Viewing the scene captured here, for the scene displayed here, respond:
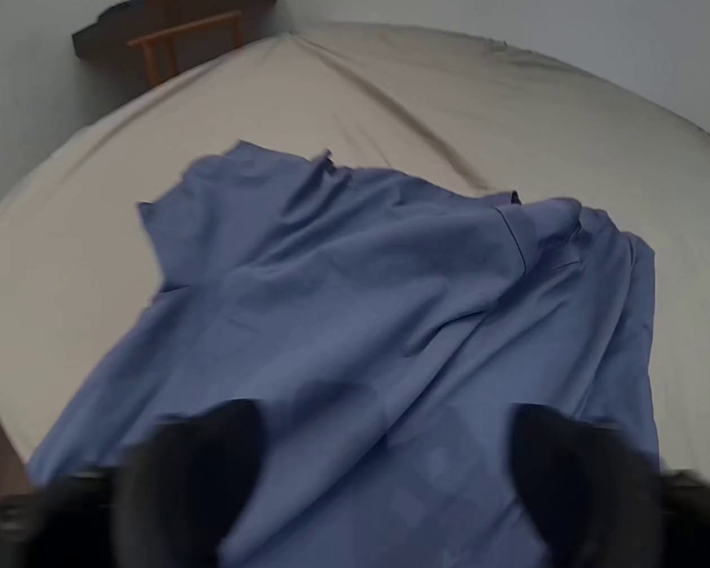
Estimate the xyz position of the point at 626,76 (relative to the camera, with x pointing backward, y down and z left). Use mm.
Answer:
(-728, -767, -1003)

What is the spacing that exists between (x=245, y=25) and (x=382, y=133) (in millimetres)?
1482

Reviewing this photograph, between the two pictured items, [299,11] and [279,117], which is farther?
[299,11]

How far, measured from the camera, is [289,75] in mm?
546

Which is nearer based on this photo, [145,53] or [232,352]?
[232,352]

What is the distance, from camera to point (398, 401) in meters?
0.18

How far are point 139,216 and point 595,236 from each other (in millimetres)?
458

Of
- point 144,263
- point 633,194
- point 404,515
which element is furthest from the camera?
point 633,194

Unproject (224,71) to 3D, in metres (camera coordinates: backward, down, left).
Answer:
(-0.607, -0.487, 0.322)

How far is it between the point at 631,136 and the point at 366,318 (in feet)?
2.26

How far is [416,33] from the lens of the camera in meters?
0.87

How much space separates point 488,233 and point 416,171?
154 mm

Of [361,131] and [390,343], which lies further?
[361,131]

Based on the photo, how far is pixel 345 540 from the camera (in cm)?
14.1

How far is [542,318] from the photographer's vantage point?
0.20 metres

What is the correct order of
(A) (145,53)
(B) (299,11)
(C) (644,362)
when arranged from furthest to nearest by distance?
(B) (299,11)
(A) (145,53)
(C) (644,362)

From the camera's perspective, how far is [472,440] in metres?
0.17

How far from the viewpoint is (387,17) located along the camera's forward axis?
0.98 metres

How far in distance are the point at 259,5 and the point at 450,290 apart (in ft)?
5.45

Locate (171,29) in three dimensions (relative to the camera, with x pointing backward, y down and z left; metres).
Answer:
(-0.735, -0.826, 0.650)

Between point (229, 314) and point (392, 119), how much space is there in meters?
0.34

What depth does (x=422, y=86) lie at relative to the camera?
19.85 inches

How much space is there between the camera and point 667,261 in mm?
243
